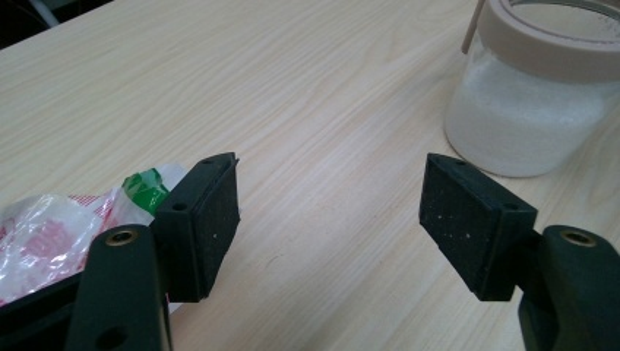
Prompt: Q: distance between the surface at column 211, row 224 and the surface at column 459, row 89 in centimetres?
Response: Straight line: 18.2 cm.

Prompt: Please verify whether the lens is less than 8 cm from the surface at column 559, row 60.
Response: no

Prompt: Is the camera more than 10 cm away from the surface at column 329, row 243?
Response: yes

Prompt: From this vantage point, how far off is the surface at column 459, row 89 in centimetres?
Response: 19.9 cm, roughly.

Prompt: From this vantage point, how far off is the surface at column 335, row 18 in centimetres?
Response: Its depth is about 33.4 cm.

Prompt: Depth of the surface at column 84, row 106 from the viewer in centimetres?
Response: Depth: 28.6 cm.

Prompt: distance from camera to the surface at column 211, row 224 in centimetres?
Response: The surface at column 211, row 224 sits about 7.8 cm away.

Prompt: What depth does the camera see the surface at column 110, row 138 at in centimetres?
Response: It's 25.7 cm away.

